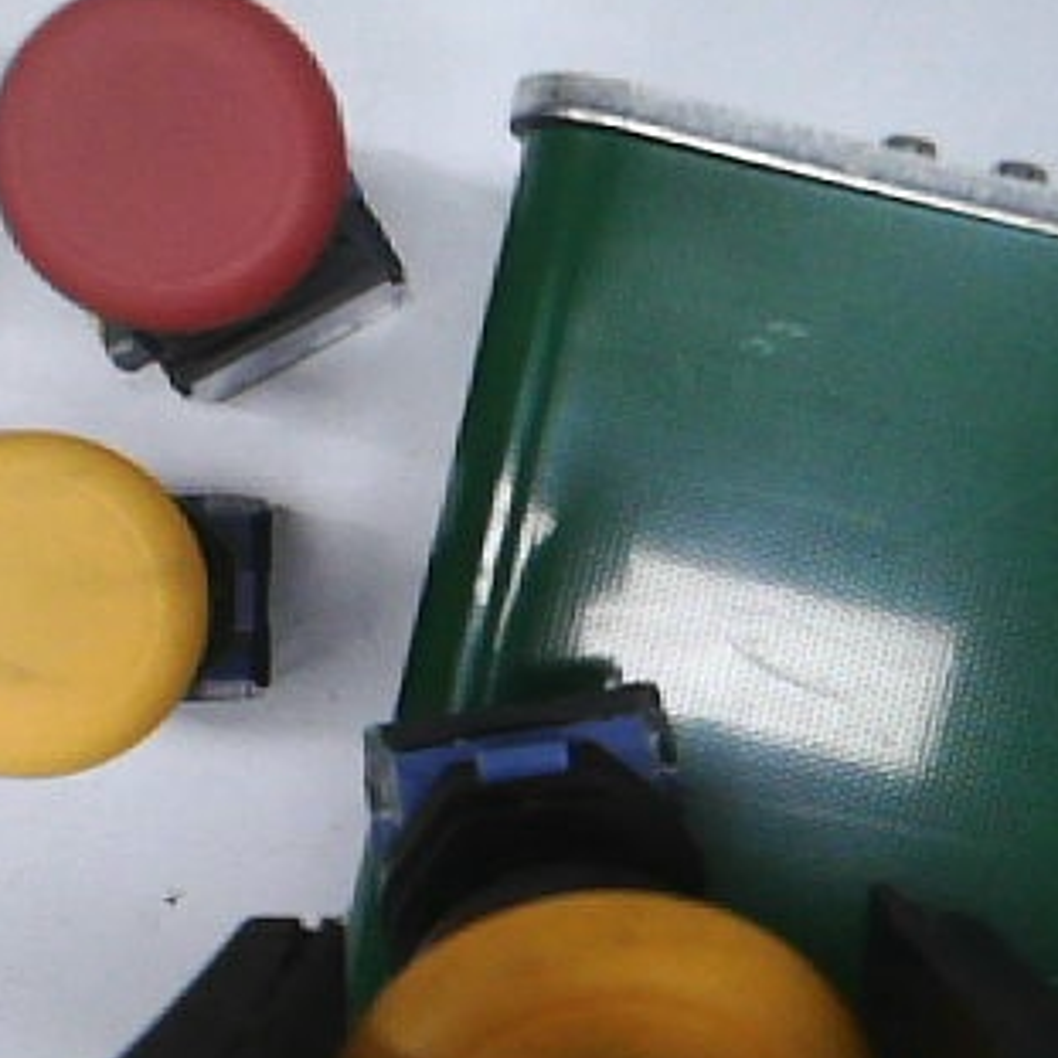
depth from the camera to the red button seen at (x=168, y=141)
It's 7 inches away.
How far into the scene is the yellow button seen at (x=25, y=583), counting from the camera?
That's 7 inches.
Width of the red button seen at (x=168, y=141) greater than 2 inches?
nope
